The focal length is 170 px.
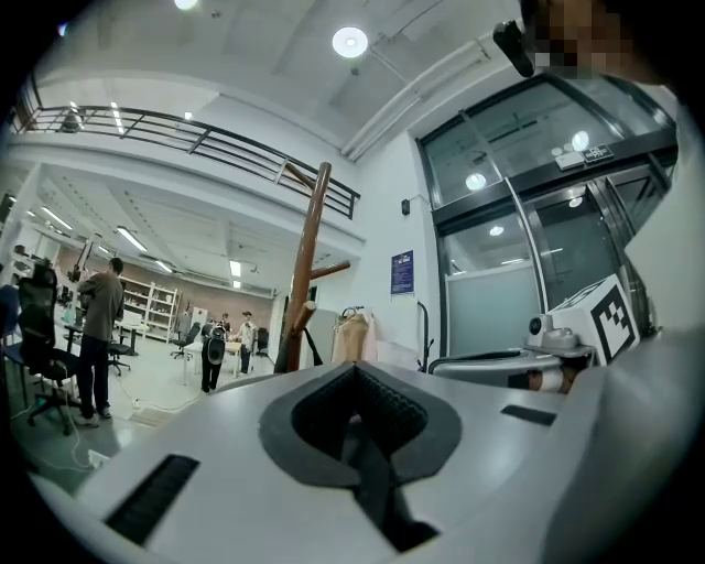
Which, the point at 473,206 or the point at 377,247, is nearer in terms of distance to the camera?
the point at 473,206

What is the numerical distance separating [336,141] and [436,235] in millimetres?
2956

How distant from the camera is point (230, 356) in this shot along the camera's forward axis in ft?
15.333

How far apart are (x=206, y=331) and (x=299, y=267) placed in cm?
353.1

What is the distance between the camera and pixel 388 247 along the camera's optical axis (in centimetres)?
202.3

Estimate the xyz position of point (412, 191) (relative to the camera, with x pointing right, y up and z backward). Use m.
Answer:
(0.749, 1.140, -1.877)

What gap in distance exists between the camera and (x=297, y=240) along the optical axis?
207.8 cm

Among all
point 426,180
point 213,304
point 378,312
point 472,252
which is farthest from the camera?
point 213,304

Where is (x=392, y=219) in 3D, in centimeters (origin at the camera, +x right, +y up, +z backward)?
(51.8, 80.7, -206.1)

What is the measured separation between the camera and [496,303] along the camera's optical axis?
4.089ft

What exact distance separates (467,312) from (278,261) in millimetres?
3604

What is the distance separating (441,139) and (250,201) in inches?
119.39

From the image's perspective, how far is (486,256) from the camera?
55.18 inches

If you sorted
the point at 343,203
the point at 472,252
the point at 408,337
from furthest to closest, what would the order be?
the point at 343,203, the point at 472,252, the point at 408,337

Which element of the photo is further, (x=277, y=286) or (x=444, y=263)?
(x=277, y=286)

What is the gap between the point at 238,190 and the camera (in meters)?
1.523

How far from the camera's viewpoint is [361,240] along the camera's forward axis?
8.180ft

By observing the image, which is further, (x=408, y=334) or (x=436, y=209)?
(x=436, y=209)

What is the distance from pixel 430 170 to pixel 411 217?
112.8 cm

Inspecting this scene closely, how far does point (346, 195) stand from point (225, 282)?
16.743ft

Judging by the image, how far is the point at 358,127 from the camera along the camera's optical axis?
8.665 ft

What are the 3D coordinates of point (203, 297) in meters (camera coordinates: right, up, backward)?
(-5.018, -0.552, -4.465)

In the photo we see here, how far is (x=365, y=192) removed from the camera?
2.786 meters
